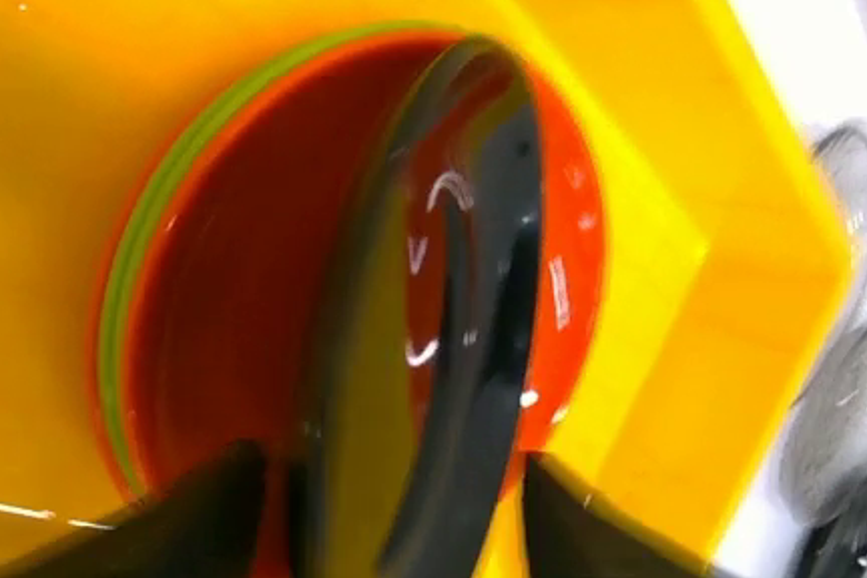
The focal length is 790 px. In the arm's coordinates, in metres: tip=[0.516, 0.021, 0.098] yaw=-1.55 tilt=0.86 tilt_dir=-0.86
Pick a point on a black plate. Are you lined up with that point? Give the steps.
Black plate: pixel (424, 336)
Going straight down, the gripper lands at: (385, 460)
Gap right in the image ≈ 0.000 m
Gap up in the image ≈ 0.028 m
Image right, in the arm's axes = (cos(yaw), sin(yaw)) = (cos(-1.55), sin(-1.55)) = (0.021, -1.000)
Image up, in the arm's axes = (-sin(yaw), cos(yaw)) = (1.000, 0.021)
Move = gap right · image right + gap up · image up = 0.000 · (0.021, -1.000) + 0.028 · (1.000, 0.021) = (0.028, 0.001) m
New position = tip + move = (0.516, 0.021) + (0.028, 0.001) = (0.544, 0.022) m
Distance to move = √(0.028² + 0.001²) = 0.028 m
Lined up (within 0.02 m)? 0.028 ≥ 0.02, so no
